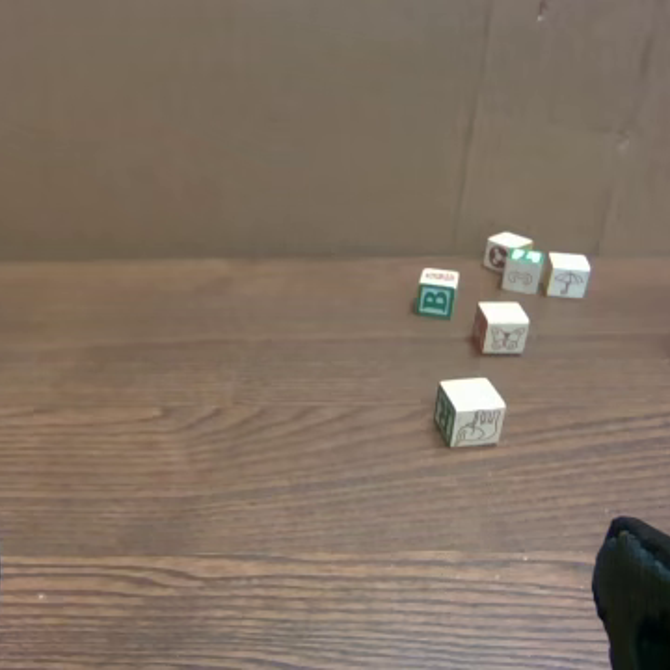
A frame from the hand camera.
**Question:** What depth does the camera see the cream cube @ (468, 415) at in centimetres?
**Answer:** 34.8

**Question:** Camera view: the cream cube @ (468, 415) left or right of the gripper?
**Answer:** right

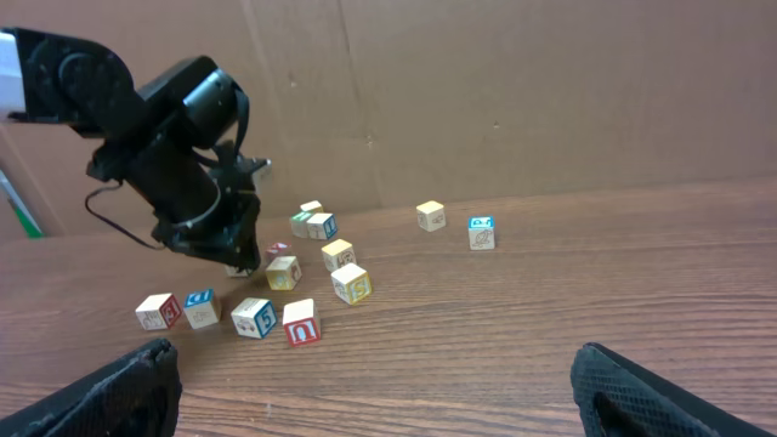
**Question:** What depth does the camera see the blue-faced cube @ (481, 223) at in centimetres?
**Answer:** 48.0

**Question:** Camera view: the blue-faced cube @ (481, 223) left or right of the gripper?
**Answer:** right

